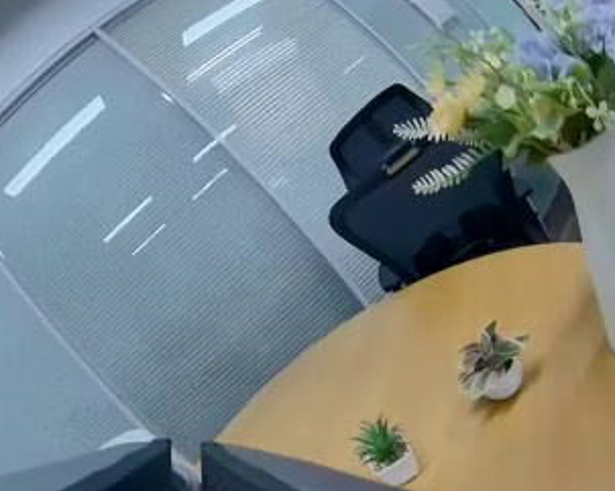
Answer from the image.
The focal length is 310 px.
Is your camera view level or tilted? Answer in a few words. Noticeably tilted
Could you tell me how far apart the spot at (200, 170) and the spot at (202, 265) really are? 40.5 centimeters.
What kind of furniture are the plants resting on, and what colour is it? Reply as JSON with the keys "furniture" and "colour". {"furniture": "table", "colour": "light brown"}
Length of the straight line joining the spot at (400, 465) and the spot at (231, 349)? 96.4 centimeters.
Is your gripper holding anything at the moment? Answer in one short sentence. No, your gripper doesn't appear to be holding anything.
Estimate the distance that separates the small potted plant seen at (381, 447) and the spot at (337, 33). 181.7 centimeters.
